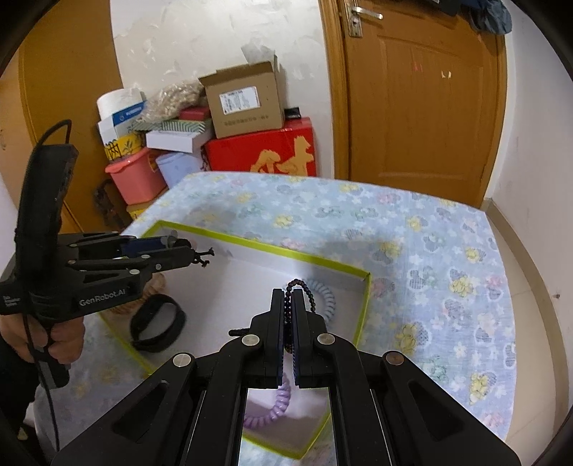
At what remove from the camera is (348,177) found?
3.117 ft

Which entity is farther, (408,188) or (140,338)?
(408,188)

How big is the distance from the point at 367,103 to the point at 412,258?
745 mm

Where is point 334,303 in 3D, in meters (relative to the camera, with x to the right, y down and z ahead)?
(0.042, 0.054, 0.183)

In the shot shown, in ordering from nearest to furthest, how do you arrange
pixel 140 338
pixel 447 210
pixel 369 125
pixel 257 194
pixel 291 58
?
pixel 140 338 → pixel 447 210 → pixel 257 194 → pixel 291 58 → pixel 369 125

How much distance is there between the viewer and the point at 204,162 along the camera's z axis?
752 mm

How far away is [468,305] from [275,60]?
2.570 ft

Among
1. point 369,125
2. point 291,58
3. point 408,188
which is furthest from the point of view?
point 408,188

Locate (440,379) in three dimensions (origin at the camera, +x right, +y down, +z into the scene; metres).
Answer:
(0.124, 0.111, 0.117)

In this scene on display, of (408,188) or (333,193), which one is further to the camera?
(408,188)

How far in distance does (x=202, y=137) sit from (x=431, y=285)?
2.522 ft

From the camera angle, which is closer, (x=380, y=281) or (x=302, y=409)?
(x=302, y=409)

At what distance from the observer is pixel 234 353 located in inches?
2.64

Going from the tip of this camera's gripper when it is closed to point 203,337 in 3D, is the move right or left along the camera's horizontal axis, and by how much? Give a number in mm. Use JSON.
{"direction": "left", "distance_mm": 76}

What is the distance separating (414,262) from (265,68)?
67.6 cm

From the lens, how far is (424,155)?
795 millimetres

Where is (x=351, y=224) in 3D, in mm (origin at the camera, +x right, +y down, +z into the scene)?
(80, -19, 262)

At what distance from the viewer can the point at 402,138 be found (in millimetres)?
760

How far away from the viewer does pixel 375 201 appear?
0.288m

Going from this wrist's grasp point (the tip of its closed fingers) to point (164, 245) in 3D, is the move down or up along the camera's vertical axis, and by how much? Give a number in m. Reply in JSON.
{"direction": "up", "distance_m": 0.032}

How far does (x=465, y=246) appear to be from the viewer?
0.674 ft

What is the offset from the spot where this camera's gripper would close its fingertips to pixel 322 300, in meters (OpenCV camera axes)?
(0.031, 0.017, 0.060)

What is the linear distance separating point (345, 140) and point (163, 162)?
0.718 metres

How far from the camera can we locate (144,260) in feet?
0.439

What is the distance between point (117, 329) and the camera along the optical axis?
183 mm

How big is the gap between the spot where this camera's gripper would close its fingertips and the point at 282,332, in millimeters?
44

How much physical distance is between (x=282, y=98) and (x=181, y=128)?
0.403m
